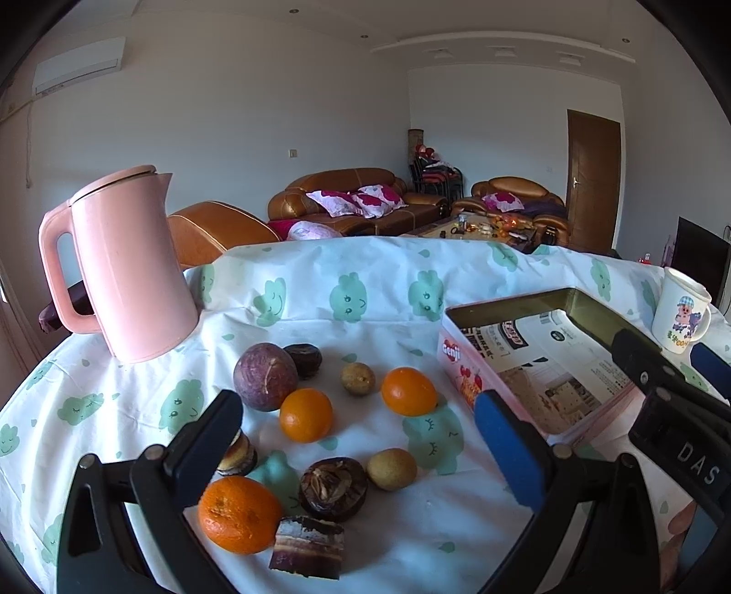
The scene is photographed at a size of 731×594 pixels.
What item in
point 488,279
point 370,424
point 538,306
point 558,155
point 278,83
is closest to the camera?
point 370,424

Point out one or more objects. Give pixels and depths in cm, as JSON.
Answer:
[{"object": "kettle", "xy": [132, 270], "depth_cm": 23.1}, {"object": "tabletop", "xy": [457, 539], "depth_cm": 10.7}, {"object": "tin", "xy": [474, 373], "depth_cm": 18.4}]

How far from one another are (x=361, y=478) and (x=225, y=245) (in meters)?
1.10

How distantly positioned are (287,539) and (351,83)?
4030 millimetres

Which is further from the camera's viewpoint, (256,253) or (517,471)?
(256,253)

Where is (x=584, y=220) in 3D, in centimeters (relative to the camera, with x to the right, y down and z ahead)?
(338.6, -137.8, 297.9)

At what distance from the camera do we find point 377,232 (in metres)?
2.33

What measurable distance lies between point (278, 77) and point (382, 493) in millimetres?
3218

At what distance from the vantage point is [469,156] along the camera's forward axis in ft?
11.86

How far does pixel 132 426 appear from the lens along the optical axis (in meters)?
0.17

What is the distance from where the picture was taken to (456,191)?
378.8cm

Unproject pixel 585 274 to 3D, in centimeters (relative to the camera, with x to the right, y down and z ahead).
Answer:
(32.7, -5.4, 29.9)

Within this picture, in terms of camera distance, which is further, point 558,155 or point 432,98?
point 432,98

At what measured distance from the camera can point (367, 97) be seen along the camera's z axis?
3.00 metres

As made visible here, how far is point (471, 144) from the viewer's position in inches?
137.93

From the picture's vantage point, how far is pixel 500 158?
3342 millimetres

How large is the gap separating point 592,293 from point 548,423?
250 millimetres

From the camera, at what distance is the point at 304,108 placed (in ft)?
7.84
